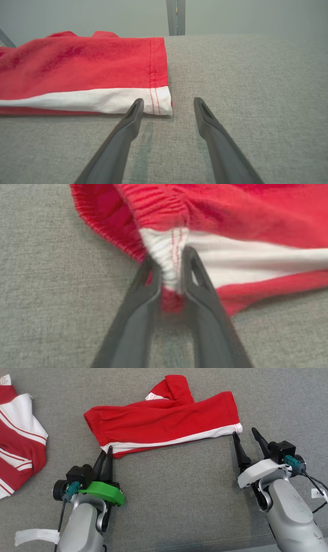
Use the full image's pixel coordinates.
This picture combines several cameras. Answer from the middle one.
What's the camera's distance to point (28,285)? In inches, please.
4.7

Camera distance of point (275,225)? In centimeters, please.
12.1

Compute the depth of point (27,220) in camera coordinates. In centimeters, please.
14.4

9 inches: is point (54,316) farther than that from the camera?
no

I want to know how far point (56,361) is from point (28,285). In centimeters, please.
4.0

